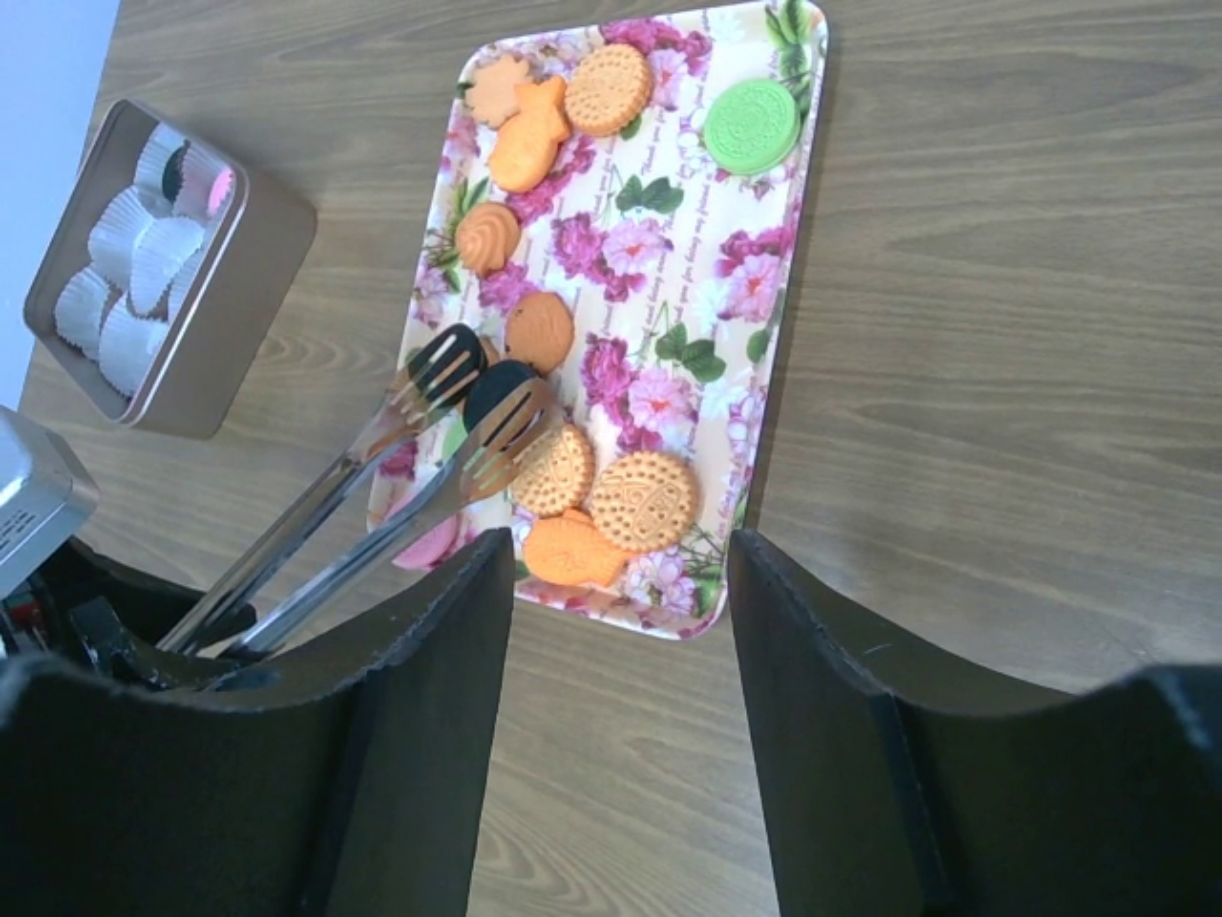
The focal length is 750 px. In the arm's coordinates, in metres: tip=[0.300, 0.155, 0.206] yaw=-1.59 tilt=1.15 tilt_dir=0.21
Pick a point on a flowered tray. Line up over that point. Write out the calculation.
Flowered tray: at (663, 249)
Spot straight below the gripper: (824, 585)
Offset right in the image ≈ -0.064 m
Offset up in the image ≈ 0.164 m
Image right, in the arm's axes = (cos(yaw), sin(yaw)) = (cos(-1.59), sin(-1.59)) = (-0.019, -1.000)
Image up, in the arm's axes = (-sin(yaw), cos(yaw)) = (1.000, -0.019)
Move = offset right × image right + offset up × image up = -0.064 × (-0.019, -1.000) + 0.164 × (1.000, -0.019) = (0.165, 0.061) m
Target = tip + move = (0.300, 0.155) + (0.165, 0.061) = (0.465, 0.216) m
Distance to move = √(0.165² + 0.061²) = 0.176 m
Lined up before the move (within 0.02 m)? 0.176 ≥ 0.02, so no
